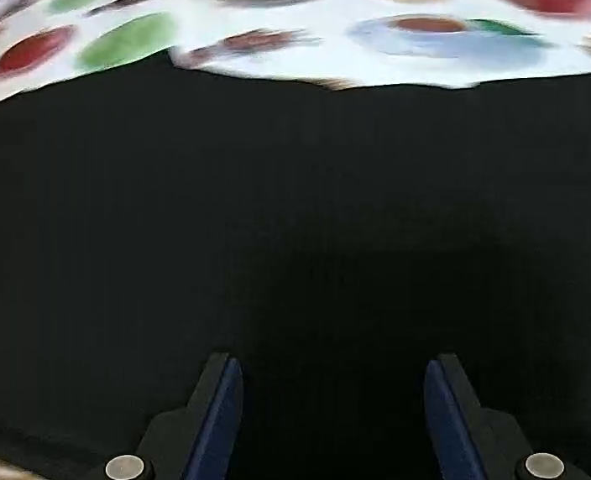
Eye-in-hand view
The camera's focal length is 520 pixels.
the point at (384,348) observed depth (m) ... 0.150
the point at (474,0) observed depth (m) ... 0.336
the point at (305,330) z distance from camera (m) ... 0.159
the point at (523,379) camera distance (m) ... 0.134
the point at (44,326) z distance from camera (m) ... 0.176
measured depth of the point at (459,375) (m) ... 0.102
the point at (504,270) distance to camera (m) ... 0.158
